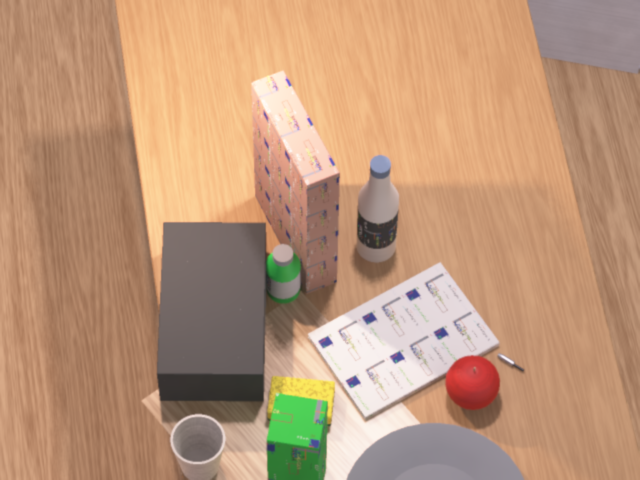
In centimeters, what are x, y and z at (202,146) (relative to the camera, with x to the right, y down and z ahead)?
(-18.2, -14.5, 368.2)

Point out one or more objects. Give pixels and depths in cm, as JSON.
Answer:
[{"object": "bottle", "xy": [377, 213], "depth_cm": 345.8}, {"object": "book", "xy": [402, 340], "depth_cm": 350.1}]

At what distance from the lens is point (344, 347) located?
3.494 m

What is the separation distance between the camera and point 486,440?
134.19 inches

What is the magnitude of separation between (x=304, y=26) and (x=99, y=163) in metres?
0.724

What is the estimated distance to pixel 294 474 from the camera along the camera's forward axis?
327.1cm

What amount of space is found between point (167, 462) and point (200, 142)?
665 millimetres

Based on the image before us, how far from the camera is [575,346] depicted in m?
3.510

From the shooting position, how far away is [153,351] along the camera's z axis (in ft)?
13.726

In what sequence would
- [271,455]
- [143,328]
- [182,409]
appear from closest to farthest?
[271,455]
[182,409]
[143,328]

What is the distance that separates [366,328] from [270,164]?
0.285 m

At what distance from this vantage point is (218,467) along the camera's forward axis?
11.127ft

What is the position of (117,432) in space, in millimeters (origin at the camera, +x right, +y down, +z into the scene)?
(-349, 332, 4104)

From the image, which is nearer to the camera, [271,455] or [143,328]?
[271,455]

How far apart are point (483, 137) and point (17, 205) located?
103.3 cm

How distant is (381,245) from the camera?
353.7 cm

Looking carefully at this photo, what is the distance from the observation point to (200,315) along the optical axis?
3.433 metres

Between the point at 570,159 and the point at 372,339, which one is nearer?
the point at 372,339
